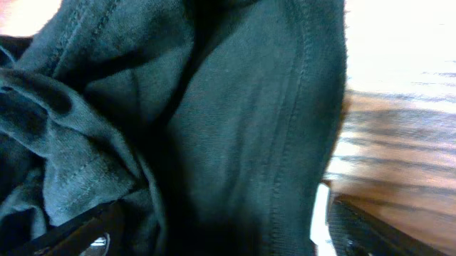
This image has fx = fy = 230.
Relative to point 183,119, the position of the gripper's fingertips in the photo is lower.
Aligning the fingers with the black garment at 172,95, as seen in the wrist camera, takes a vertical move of 4 cm up.
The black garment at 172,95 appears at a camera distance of 12 cm.
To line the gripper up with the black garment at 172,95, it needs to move 3 cm to the left.
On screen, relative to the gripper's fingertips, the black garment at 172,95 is higher.
